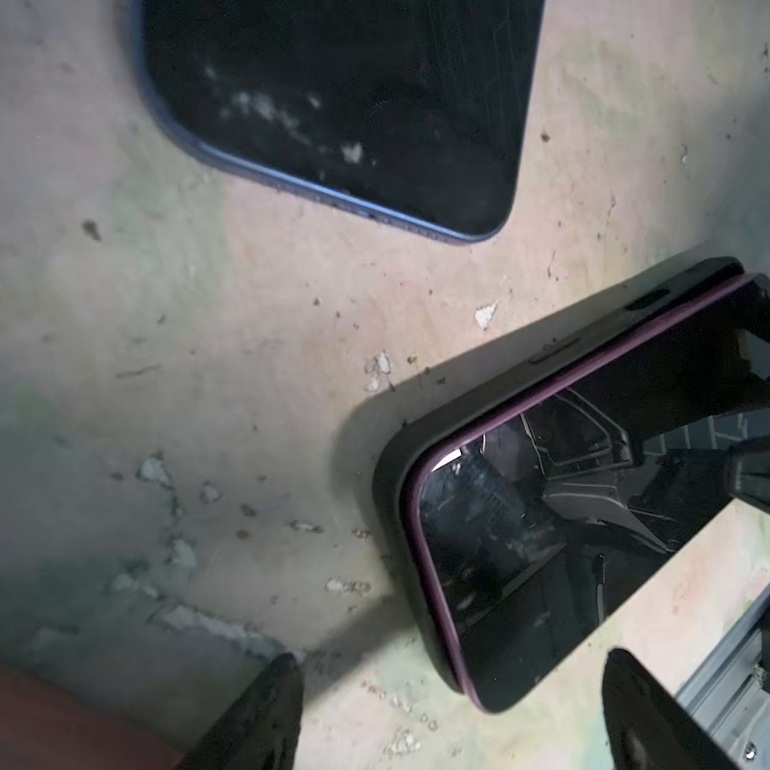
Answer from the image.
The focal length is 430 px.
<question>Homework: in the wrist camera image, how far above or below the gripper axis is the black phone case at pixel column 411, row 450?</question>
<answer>up 1.6 in</answer>
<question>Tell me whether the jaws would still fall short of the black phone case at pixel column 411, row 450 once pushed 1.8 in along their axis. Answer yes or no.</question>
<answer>no</answer>
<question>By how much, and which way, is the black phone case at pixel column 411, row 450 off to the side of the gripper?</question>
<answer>left 0.3 in</answer>
